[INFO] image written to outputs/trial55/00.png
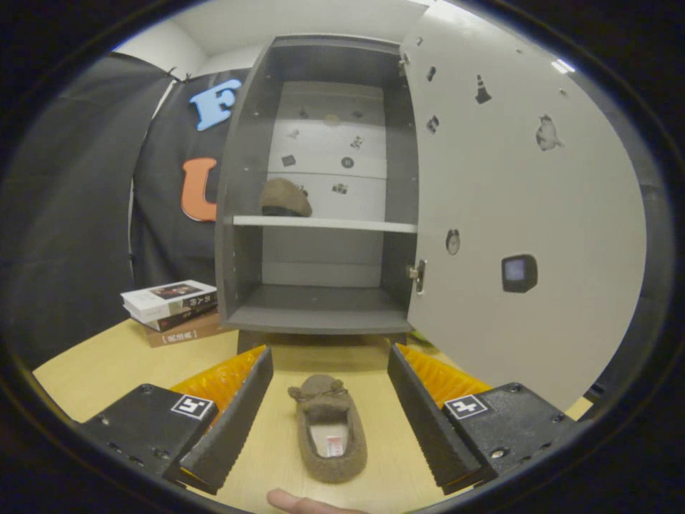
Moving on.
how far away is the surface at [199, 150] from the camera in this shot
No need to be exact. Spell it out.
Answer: Seventy-three centimetres.
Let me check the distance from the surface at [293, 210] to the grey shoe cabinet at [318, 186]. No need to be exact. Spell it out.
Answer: Twenty-three centimetres.
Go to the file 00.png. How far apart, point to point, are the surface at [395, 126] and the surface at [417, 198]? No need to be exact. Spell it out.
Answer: Thirty centimetres.
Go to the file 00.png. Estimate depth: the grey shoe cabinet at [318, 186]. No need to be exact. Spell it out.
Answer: Sixty-two centimetres.
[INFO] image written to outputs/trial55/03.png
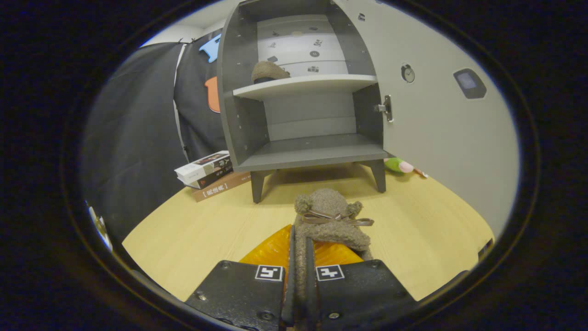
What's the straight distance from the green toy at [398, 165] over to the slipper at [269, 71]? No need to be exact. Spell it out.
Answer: Forty-six centimetres.
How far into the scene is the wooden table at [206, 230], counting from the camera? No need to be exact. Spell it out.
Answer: Twenty-eight centimetres.
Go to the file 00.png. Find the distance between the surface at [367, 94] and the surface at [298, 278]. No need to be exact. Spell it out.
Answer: Seventy-five centimetres.
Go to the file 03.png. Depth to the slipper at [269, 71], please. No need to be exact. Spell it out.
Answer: Twenty-seven centimetres.
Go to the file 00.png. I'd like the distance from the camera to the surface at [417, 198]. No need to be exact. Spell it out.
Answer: Forty-four centimetres.
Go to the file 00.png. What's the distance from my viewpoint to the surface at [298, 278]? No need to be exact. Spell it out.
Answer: Sixty-two centimetres.
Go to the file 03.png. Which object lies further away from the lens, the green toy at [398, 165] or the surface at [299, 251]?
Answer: The green toy at [398, 165].
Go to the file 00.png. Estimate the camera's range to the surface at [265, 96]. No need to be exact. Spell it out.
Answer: Forty-two centimetres.
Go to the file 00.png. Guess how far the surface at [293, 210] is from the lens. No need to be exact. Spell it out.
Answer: Forty-three centimetres.
